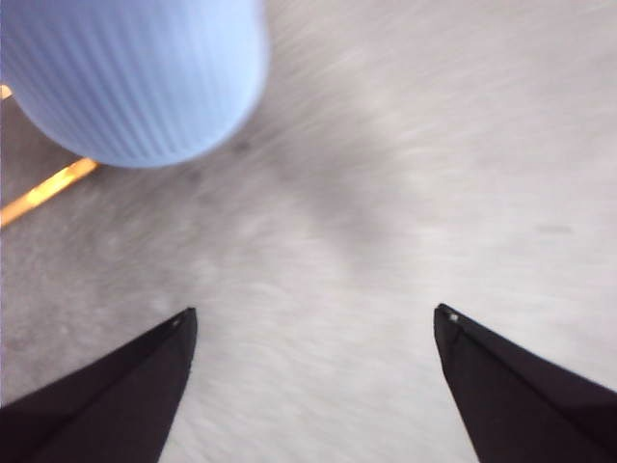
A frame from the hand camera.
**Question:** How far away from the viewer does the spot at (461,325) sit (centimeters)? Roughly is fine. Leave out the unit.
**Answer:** 11

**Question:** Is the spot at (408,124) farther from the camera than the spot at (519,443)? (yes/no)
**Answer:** yes

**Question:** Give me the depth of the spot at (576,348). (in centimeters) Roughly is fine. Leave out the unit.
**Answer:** 23

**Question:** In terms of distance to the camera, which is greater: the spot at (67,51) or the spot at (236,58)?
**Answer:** spot at (236,58)

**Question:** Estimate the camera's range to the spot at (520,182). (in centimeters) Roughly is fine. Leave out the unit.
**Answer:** 23

